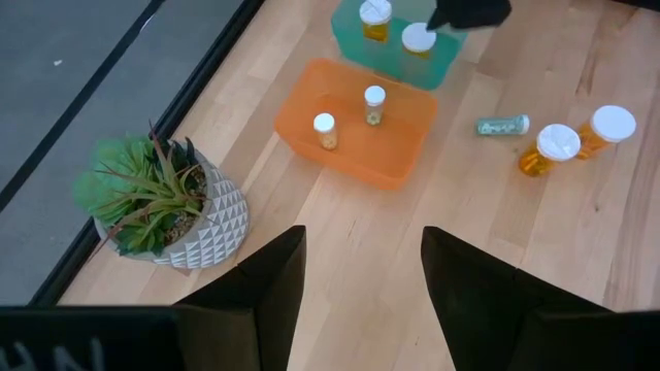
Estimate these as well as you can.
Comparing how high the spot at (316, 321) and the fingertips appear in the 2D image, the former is lower.
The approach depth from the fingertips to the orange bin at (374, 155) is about 36.8 cm.
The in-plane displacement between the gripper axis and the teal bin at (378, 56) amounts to 5.6 cm to the right and 7.2 cm up.
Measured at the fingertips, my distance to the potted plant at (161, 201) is 26.1 cm.
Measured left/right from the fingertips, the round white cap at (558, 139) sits 25.4 cm to the right.
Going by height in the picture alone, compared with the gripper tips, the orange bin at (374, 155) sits higher.
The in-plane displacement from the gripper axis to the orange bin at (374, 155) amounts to 4.8 cm to the right and 6.2 cm down.
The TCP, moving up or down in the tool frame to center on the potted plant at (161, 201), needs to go 6.1 cm down.
